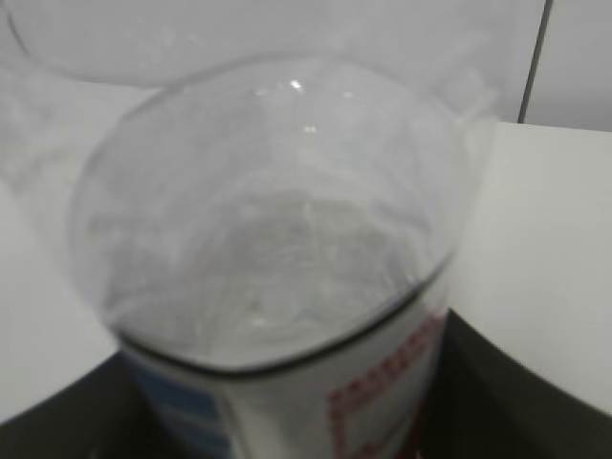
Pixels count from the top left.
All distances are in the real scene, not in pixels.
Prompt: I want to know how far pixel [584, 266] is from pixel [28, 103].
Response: about 40.0cm

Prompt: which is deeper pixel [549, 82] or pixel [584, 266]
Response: pixel [549, 82]

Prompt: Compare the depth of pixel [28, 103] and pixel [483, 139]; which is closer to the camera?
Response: pixel [483, 139]

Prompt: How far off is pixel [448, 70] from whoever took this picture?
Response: about 29.9cm

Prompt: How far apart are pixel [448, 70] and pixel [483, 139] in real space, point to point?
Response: about 5.2cm

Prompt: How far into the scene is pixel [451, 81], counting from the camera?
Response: about 30.1cm

